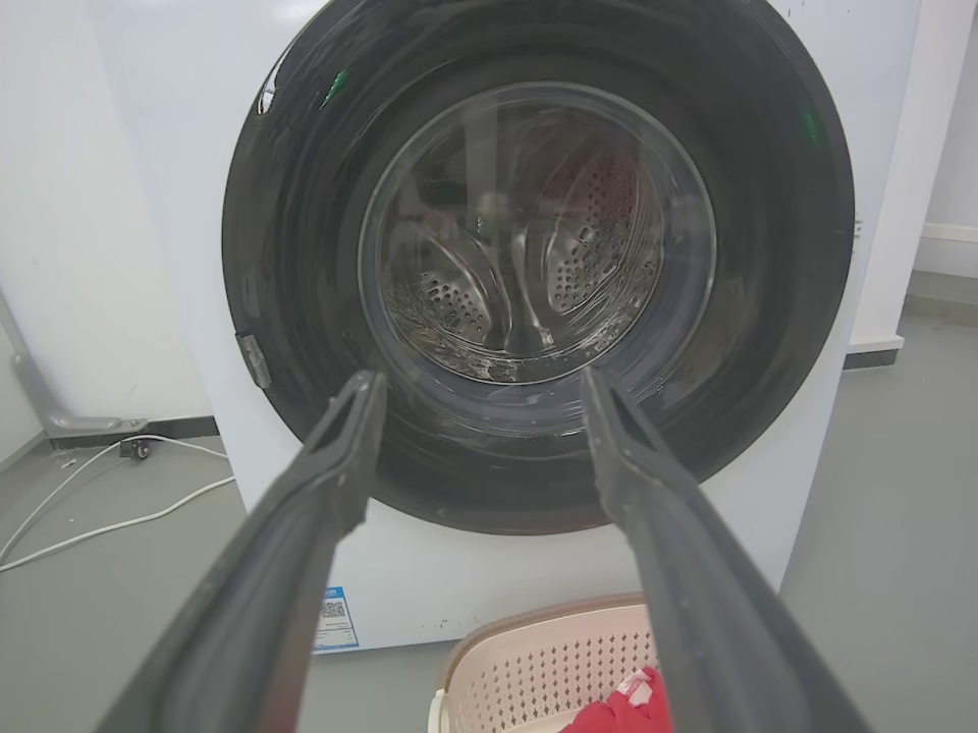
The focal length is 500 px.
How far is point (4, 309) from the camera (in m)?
0.973
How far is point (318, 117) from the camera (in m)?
0.340
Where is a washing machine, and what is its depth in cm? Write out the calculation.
Pixel: (490, 194)
Opposite edges: (183, 325), (850, 325)
Size in pixels = 850 - 183 = 667 px
True size ~ 60.1 cm
Depth = focal length * true size / size in pixels = 500 * 60.1 / 667 = 45.1 cm
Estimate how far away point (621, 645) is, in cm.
53.5
